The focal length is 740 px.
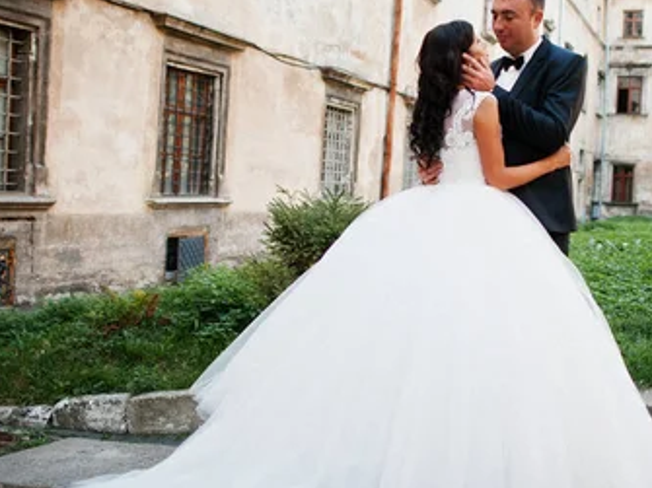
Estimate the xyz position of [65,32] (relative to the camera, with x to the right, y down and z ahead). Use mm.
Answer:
(-2428, -2005, 7223)

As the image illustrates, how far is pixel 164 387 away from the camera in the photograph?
446 centimetres

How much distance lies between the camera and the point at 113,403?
4372mm

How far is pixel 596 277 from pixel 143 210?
4.96m

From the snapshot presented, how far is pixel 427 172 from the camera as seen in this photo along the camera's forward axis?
305cm

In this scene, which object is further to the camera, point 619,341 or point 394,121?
point 394,121

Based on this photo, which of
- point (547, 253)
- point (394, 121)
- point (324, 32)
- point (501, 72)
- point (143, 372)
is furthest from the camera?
point (394, 121)

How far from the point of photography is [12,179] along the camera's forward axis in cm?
709

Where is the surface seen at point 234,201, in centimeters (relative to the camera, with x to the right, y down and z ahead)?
(-116, -56, 979)

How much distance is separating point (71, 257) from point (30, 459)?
4148 mm

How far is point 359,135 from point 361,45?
1494 mm

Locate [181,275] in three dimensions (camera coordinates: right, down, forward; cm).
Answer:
(-165, 35, 897)

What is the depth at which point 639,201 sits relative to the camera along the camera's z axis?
3110cm

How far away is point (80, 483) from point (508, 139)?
2.15 metres

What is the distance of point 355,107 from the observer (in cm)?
1242

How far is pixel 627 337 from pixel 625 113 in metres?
29.9

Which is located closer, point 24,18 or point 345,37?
point 24,18

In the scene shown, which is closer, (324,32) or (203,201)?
(203,201)

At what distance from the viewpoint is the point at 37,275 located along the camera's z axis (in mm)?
7173

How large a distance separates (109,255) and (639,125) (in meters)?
29.0

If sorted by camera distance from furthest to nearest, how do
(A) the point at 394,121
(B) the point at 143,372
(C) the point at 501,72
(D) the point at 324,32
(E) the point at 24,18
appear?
(A) the point at 394,121
(D) the point at 324,32
(E) the point at 24,18
(B) the point at 143,372
(C) the point at 501,72

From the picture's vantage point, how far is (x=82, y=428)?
4.39 m

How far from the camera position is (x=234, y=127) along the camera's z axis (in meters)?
9.67
